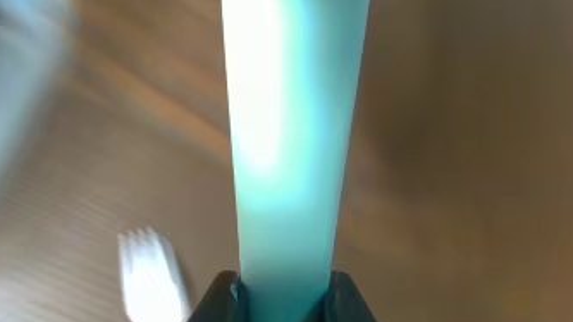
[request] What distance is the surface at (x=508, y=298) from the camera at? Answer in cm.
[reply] about 36.3 centimeters
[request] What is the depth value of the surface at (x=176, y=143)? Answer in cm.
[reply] about 32.4 centimeters
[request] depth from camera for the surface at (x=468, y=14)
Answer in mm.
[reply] about 369 millimeters
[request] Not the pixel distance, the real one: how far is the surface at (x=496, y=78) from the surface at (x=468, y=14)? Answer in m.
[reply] about 0.046 meters
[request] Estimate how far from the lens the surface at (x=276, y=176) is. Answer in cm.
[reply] about 8.0 centimeters
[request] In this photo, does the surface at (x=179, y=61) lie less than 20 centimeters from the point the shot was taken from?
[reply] no
